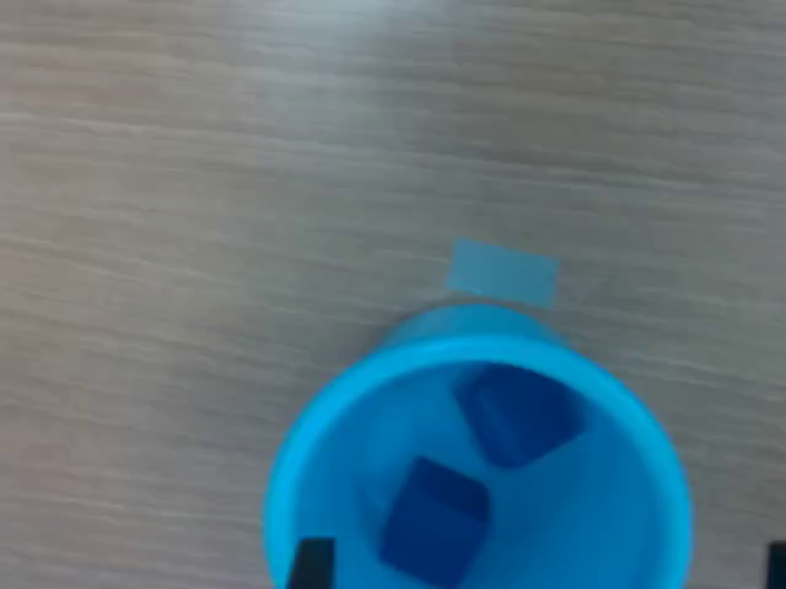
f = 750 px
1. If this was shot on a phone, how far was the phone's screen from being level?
13°
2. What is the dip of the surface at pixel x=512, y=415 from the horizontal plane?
15°
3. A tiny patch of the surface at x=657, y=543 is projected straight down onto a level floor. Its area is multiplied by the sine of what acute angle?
14°
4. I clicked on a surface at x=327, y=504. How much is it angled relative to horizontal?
85°
